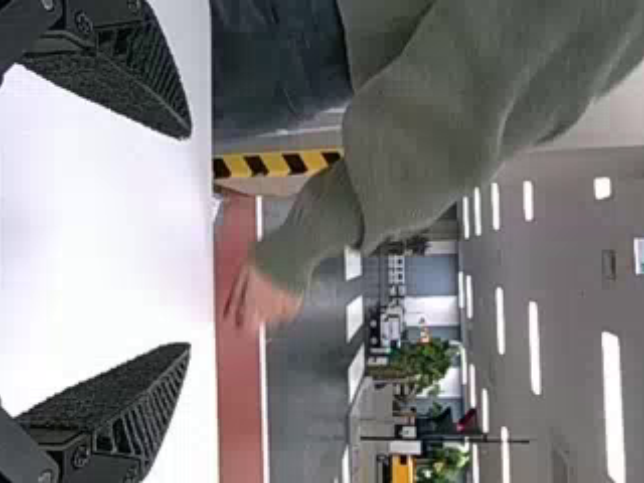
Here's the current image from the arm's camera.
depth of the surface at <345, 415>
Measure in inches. approximately 236.9 inches
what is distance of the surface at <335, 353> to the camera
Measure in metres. approximately 5.613 metres
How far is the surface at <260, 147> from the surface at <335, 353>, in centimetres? approximately 404.2 centimetres
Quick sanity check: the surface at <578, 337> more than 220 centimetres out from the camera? yes
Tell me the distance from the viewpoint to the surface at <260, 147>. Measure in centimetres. approximately 206.0 centimetres
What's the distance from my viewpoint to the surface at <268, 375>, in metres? approximately 3.230 metres
